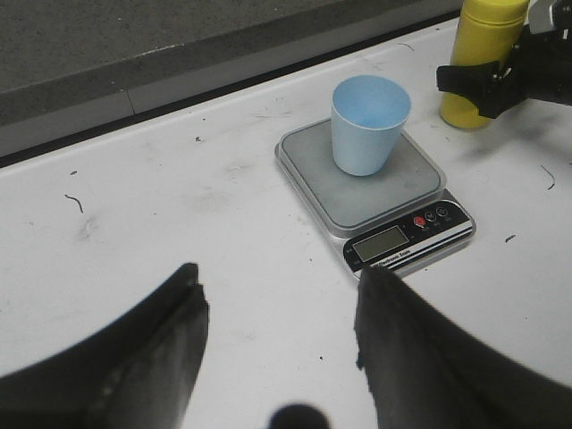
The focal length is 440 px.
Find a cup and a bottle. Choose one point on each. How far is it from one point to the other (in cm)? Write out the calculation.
Cup: at (370, 105), depth: about 44.2 cm
Bottle: at (489, 29), depth: about 43.9 cm
Offset in the image plane: about 13.9 cm
Depth offset = 44.2 - 43.9 = 0.3 cm
Distance = sqrt(offset in the image plane^2 + depth offset^2) = sqrt(13.9^2 + 0.3^2) = 13.9 cm
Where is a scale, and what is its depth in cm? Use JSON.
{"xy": [394, 218], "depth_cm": 44.9}
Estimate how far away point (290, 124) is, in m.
0.563
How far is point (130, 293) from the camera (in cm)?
42.1
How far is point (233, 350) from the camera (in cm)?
39.0
